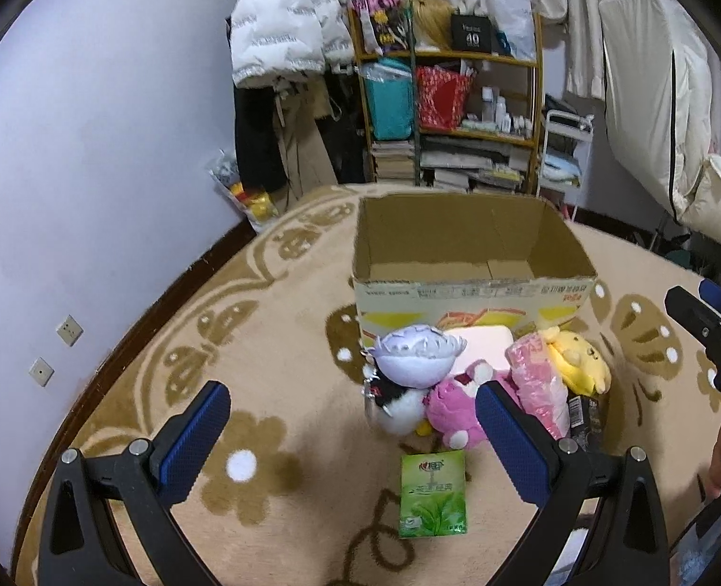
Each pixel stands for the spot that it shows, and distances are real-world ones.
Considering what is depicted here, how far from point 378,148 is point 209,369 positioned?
1036 millimetres

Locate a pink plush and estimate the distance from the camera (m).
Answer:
(451, 412), 0.205 m

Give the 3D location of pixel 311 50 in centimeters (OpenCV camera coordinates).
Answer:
(-14.1, -73.3, 64.2)

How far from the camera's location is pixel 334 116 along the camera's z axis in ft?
3.490

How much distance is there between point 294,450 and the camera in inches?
9.46

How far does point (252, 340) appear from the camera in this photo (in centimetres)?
33.8

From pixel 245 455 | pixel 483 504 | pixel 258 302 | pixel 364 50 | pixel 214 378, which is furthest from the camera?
pixel 364 50

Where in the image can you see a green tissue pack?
(432, 494)

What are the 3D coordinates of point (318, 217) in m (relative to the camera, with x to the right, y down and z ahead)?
(-0.082, -0.148, 0.556)

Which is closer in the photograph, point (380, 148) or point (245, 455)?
point (245, 455)

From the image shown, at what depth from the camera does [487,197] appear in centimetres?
31.3

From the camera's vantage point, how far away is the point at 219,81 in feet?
2.905

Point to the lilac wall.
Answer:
[96,180]

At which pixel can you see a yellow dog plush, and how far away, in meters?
(580, 361), 0.211 meters

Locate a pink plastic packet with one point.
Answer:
[537,384]

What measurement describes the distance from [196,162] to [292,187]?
0.436m

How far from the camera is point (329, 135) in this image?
43.22 inches

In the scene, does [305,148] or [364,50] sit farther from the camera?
[305,148]

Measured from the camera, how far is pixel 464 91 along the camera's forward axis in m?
0.833

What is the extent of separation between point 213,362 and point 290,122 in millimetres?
984

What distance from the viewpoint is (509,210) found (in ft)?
1.051

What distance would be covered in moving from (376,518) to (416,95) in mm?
1149
